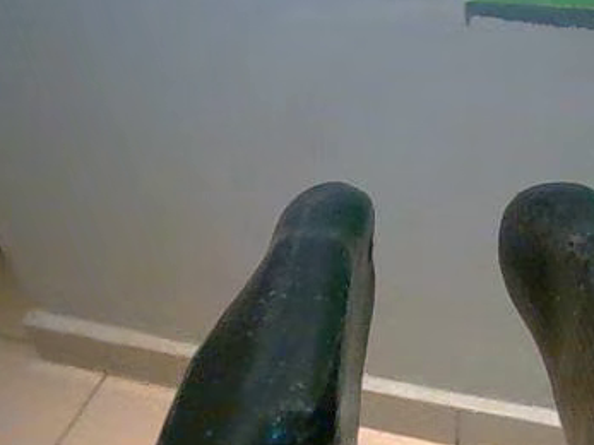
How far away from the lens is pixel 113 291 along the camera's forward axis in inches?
36.21

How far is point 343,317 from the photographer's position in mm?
69

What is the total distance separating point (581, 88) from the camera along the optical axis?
1.637 ft

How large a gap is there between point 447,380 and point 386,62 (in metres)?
0.439

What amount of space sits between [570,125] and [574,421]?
19.41 inches

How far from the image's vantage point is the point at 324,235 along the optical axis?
0.259ft

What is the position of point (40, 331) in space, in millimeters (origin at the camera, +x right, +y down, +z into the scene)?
(-339, 142, 1004)

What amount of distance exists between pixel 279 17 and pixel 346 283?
51.8 centimetres

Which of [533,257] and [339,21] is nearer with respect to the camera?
[533,257]

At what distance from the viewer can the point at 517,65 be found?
1.663ft

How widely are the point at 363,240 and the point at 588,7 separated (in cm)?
44.6

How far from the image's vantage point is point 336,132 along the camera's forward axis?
62.1cm

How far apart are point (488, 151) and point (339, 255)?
525 mm

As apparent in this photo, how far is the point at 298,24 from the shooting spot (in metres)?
0.557

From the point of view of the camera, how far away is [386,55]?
0.546 m

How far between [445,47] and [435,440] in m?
0.562

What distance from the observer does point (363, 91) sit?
57.8 centimetres

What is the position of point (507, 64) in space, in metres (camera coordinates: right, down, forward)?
(0.161, -0.121, 0.509)

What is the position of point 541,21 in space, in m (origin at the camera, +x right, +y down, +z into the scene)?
(0.176, -0.145, 0.474)
